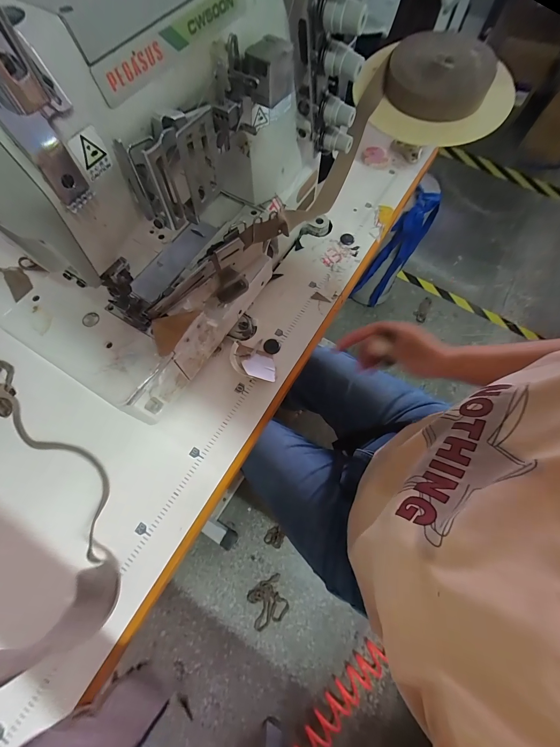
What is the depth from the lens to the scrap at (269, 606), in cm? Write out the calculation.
Edges: (279, 573), (257, 631)
Actual size across the line of sight: about 19.7 cm
Size in pixels = sqrt((279 - 257)^2 + (631 - 573)^2) = 62 px
Focal length: about 300 px
Depth = focal length * actual size / size in pixels = 300 * 19.7 / 62 = 95.3 cm
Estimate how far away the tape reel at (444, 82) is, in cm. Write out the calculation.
Edges: (353, 88), (515, 89)
Actual size across the line of sight: about 27.0 cm
Size in pixels = sqrt((515 - 353)^2 + (89 - 88)^2) = 162 px
Depth = focal length * actual size / size in pixels = 300 * 27.0 / 162 = 50.0 cm
